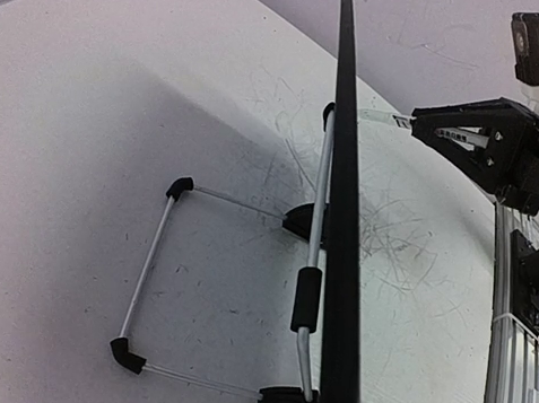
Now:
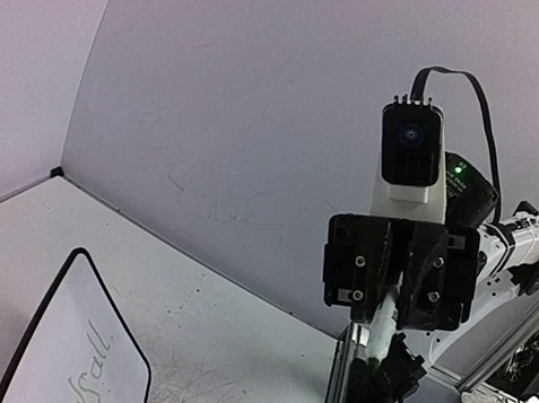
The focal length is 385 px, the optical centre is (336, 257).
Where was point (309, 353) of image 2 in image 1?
[476, 211]
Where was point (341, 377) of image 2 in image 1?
[504, 248]
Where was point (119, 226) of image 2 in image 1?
[276, 24]
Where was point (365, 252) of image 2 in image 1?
moved
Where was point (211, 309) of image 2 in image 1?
[388, 135]
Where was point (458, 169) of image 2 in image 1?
moved
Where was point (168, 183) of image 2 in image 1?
out of view
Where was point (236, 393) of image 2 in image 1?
[424, 233]
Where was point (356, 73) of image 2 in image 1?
out of view
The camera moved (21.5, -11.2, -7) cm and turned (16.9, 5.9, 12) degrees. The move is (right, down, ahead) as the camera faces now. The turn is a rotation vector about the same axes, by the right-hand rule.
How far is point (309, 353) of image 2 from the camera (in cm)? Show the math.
Match in image 1: (476, 211)
Lens distortion: too large to triangulate
Depth by eye ~ 68.9 cm
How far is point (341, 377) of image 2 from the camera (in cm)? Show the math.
Match in image 1: (504, 248)
Lens distortion: too large to triangulate
Depth by eye ~ 67.4 cm
